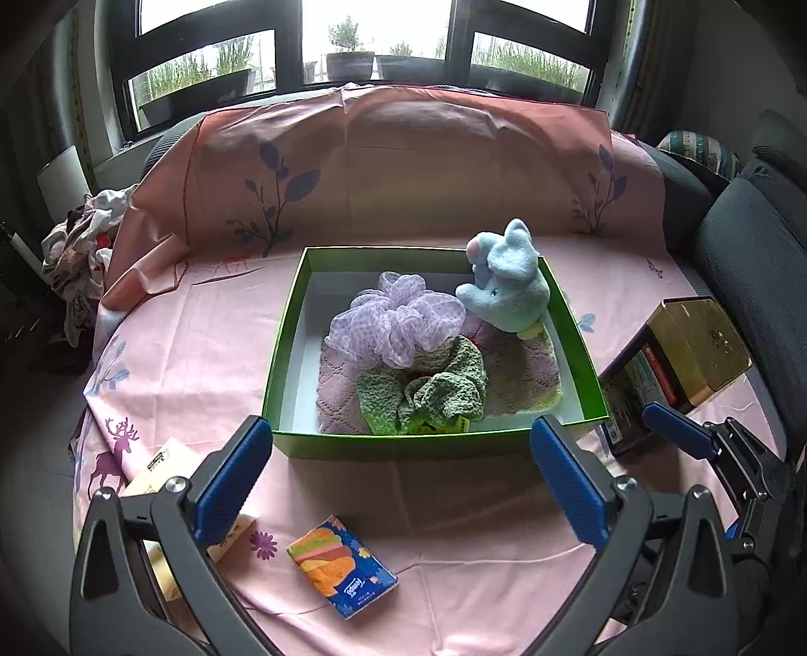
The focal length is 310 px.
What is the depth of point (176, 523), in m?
0.048
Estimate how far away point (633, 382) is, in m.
0.229
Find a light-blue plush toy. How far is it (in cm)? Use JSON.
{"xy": [508, 297], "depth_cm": 24.8}
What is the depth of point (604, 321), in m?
0.366
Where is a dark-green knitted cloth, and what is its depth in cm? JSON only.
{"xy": [441, 388], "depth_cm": 21.6}
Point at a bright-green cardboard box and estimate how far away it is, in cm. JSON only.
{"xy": [332, 274], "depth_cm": 34.0}
